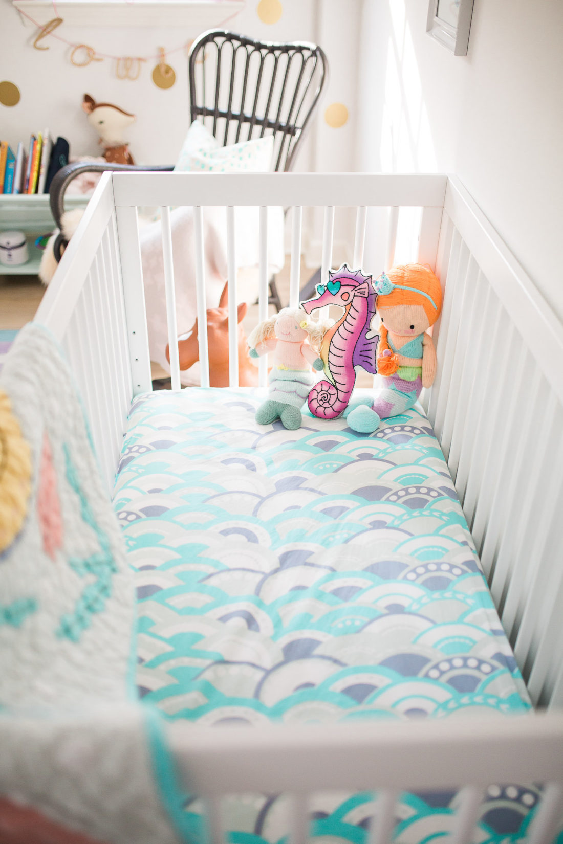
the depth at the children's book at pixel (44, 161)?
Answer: 423 cm
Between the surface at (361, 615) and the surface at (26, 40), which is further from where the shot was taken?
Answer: The surface at (26, 40)
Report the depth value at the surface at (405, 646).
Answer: 220 cm
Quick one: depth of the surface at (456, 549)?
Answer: 240 cm
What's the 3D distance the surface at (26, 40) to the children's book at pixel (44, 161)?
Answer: 51 cm
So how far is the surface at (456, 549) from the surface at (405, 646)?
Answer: 31 cm
